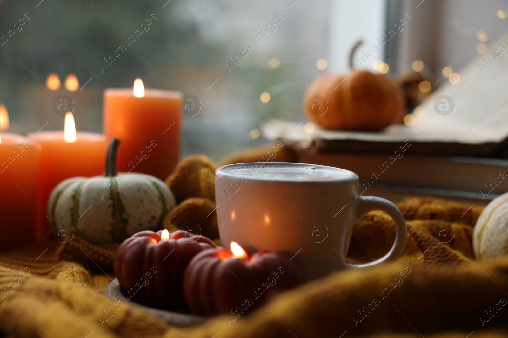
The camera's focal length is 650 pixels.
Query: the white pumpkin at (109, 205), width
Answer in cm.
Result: 9.4
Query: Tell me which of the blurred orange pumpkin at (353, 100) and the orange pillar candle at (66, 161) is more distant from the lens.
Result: blurred orange pumpkin
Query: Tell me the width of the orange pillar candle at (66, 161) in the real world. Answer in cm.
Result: 6.6
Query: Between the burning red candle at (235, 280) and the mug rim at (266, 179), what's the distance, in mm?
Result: 64
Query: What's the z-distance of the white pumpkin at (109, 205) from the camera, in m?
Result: 0.480
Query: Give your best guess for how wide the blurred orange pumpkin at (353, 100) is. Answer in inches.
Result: 3.9
